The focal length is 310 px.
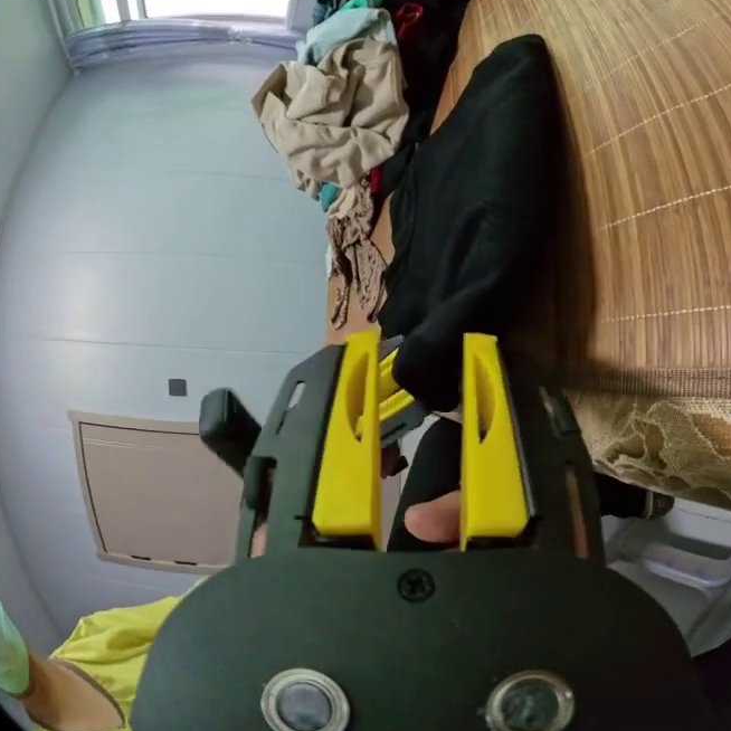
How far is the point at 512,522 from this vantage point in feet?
0.188

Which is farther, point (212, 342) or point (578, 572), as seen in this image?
point (212, 342)

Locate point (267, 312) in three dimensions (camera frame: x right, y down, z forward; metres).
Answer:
(-0.625, -0.327, 1.925)

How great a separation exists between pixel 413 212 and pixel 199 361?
1818 millimetres

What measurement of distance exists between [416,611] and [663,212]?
9.25 inches

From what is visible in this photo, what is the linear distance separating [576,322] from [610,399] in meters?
0.066

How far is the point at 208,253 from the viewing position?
1.812 m

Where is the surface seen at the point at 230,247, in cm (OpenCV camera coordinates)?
(-88.8, -73.2, 184.8)

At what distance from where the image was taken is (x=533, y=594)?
40mm

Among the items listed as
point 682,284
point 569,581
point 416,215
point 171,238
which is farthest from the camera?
point 171,238

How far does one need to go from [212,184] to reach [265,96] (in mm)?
1412

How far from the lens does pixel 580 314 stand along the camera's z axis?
7.58 inches

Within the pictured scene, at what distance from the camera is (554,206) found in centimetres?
21.3

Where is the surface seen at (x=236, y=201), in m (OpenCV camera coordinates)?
(-0.896, -1.053, 1.834)

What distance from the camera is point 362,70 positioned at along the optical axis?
0.442 m

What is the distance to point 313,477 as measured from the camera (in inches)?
2.87

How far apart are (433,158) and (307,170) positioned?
52.6cm

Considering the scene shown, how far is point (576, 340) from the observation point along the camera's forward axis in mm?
197

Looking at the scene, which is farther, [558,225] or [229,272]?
[229,272]

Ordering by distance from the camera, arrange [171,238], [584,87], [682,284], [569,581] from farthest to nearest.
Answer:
[171,238]
[584,87]
[682,284]
[569,581]

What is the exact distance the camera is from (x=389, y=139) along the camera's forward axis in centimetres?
54.8

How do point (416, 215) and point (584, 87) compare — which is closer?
point (584, 87)

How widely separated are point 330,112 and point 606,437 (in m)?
0.742
